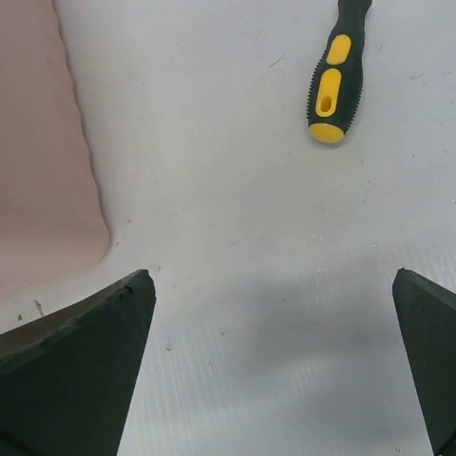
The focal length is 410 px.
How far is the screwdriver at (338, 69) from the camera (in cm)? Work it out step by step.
Real size: about 2.7 cm
Edges: (316, 65), (362, 74)
Size in the image = sqrt((362 - 316)^2 + (74 - 65)^2) = 47 px
Distance = focal length * real size / size in the image = 410 * 2.7 / 47 = 23.6 cm
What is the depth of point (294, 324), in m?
0.24
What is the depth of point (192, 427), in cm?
24.1
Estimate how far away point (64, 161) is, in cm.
24.5
